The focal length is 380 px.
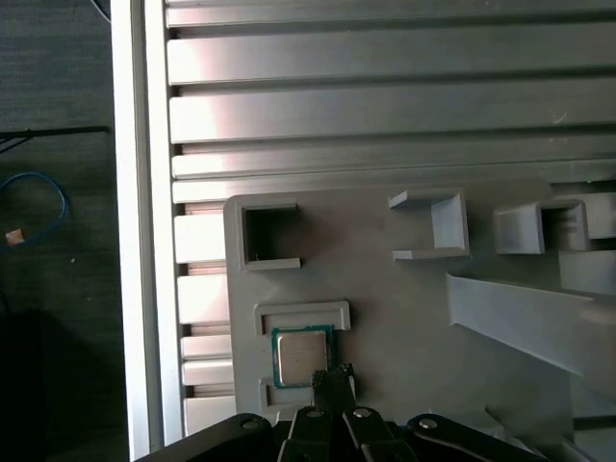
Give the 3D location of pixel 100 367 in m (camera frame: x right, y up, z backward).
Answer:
(-0.586, -0.372, -1.074)

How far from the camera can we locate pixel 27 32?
1128 millimetres

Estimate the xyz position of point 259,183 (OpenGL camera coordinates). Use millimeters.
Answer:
(-32, 35, -255)

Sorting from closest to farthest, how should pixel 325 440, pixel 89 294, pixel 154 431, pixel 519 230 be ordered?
pixel 325 440 → pixel 519 230 → pixel 154 431 → pixel 89 294

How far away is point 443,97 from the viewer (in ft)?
0.850

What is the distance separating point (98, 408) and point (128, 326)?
103.8 cm

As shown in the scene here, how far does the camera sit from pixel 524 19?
262 millimetres

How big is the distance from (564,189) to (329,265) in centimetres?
17.1

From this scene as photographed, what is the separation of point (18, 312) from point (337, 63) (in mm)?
1181

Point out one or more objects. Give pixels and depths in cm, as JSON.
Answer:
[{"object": "fixture plate", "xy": [404, 319], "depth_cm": 24.6}, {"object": "cpu", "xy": [300, 357], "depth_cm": 23.0}]

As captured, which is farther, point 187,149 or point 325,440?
point 187,149

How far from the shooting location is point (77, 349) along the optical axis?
1.077 metres

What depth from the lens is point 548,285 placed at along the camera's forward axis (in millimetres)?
250

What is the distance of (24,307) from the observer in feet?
3.552

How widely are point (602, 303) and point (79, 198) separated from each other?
1249 mm

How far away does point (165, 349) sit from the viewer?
249 millimetres

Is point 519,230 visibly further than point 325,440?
Yes

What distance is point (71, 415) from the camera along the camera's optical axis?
1.068m
